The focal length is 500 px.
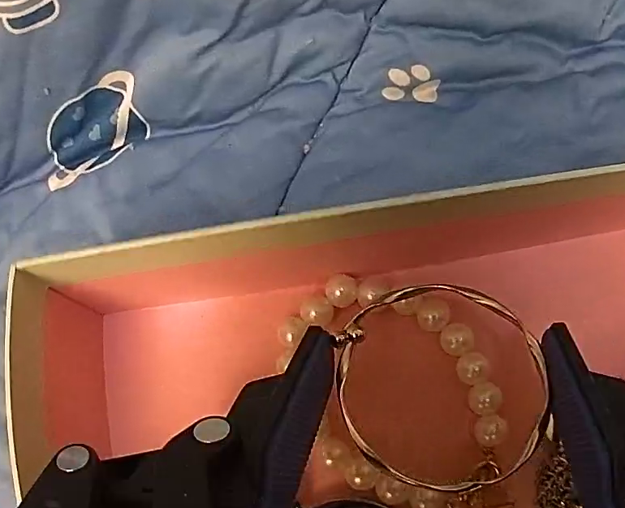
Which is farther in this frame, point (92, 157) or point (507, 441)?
point (92, 157)

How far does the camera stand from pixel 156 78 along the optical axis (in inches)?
6.33

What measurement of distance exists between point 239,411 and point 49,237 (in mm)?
118

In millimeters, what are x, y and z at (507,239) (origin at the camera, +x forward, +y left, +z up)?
(135, -56, 4)

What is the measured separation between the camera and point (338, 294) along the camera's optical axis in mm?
143

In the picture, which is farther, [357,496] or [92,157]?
[92,157]

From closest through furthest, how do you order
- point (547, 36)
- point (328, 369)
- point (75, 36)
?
point (328, 369) → point (75, 36) → point (547, 36)

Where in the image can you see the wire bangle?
(441, 383)

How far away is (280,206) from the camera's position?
0.534 ft

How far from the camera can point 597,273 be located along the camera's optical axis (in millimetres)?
139

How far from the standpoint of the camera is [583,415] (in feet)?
0.259

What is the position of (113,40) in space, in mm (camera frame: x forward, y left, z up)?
(147, 71, 67)

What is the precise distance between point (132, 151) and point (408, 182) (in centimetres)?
10.1

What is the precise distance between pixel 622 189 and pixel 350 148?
89 millimetres

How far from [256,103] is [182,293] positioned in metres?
0.074

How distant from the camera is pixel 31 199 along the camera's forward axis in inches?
6.90

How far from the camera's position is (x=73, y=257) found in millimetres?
113

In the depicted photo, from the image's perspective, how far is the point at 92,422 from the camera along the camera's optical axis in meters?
0.138
